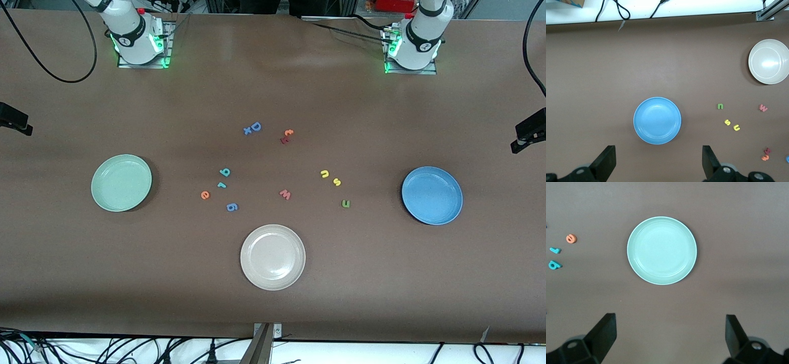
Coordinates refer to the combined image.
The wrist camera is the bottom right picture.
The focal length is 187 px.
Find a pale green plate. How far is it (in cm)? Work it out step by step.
Pixel: (662, 250)
Opposite edges: (627, 250), (697, 250)
Size in the image = 697 - 627 = 70 px
Physical size ≈ 20.1 cm
Depth = focal length * physical size / size in the image = 187 * 20.1 / 70 = 53.7 cm
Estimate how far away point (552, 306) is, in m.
0.60
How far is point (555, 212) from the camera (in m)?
0.54
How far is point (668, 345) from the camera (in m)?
0.61
